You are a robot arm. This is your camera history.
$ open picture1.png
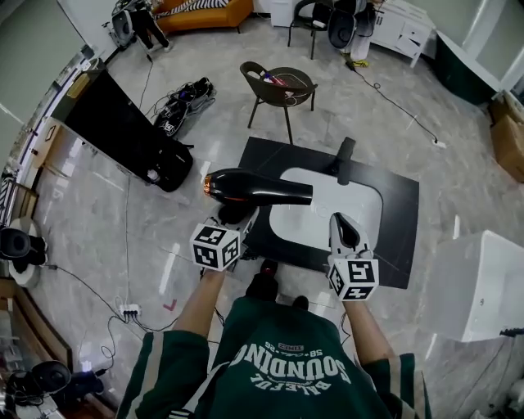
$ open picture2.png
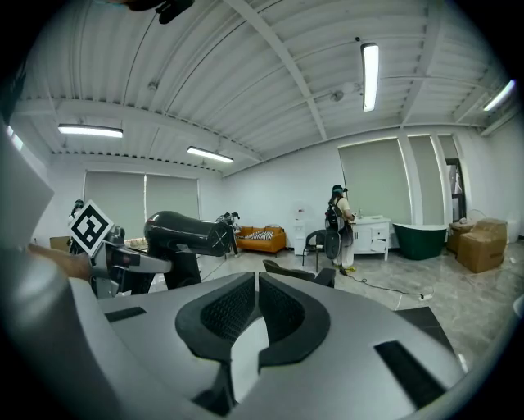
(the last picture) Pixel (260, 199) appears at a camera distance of 3.58 metres.
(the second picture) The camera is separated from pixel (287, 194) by 3.15 metres.
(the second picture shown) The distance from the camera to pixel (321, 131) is 2.14 metres.
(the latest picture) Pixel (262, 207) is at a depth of 3.57 metres.
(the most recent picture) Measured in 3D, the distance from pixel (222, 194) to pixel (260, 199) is 1.64 metres.
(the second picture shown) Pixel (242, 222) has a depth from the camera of 4.00 metres.
